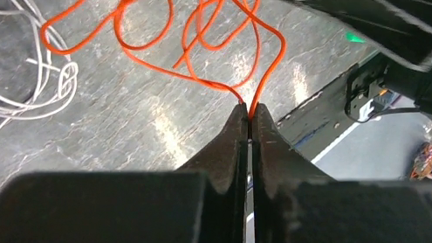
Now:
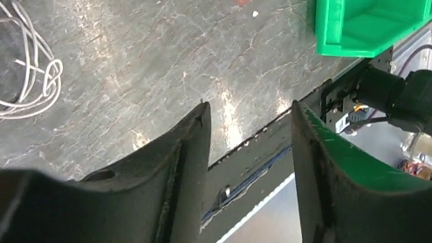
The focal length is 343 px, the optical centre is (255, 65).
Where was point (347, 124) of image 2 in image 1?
[372, 109]
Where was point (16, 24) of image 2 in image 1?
[26, 17]
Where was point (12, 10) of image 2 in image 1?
[21, 1]
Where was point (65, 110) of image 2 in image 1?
[81, 105]
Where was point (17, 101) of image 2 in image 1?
[31, 98]
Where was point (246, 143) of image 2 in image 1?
hidden
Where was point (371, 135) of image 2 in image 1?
[394, 120]
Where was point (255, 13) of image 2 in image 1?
out of view
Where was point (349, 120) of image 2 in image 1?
[374, 104]
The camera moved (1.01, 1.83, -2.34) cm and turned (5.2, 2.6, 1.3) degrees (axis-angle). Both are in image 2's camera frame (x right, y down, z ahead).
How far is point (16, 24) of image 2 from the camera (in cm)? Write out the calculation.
Match in image 1: (26, 17)
Lens distortion: small
Corrected for the turn = (26, 17) rotated by (-5.2, -2.6, -1.3) degrees = (4, 53)
Parallax in y = 53 - 24 = 29 px
Pixels from centre = 53 - 65 = -12 px
Depth = (focal length · move down - pixels from centre · move ahead) / parallax = (343 · 1.83 - (-12) · (-2.34)) / 29 = (627.69 - 28.08) / 29 = 599.61 / 29 = 20.7 cm
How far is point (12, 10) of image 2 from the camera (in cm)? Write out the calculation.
Match in image 1: (21, 1)
Lens distortion: small
Corrected for the turn = (21, 1) rotated by (-5.2, -2.6, -1.3) degrees = (-1, 37)
Parallax in y = 37 - 10 = 27 px
Pixels from centre = 37 - 65 = -28 px
Depth = (focal length · move down - pixels from centre · move ahead) / parallax = (343 · 1.83 - (-28) · (-2.34)) / 27 = (627.69 - 65.52) / 27 = 562.17 / 27 = 20.8 cm
